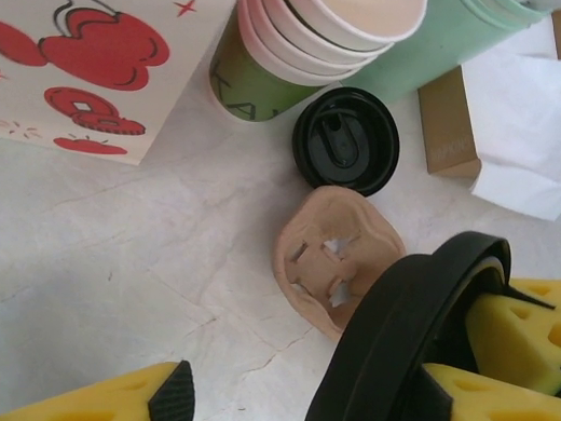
Of the point at 233,273 and the point at 385,285, which one is farther from the camera? Use a full sentence.

Ranking the point at 385,285 and the point at 233,273 by depth, the farther comes out as the point at 233,273.

How far back from the lens is the point at 111,181? Use a full sentence.

Relative to the camera, the point at 111,181 sits at a depth of 28.9 cm.

From this vantage point, how far off is the point at 358,362? Use a full sentence.

The point at 358,362 sits 8.8 cm from the camera.

Next: the point at 553,390 or the point at 514,393, which is closer to the camera? Use a full sentence.

Depth-wise, of the point at 553,390 and the point at 514,393, the nearer is the point at 514,393.

How far is the point at 553,390 away from the point at 358,362? Use a full sentence.

In the real scene, the point at 553,390 and the point at 358,362 are separated by 4.9 cm, point to point.

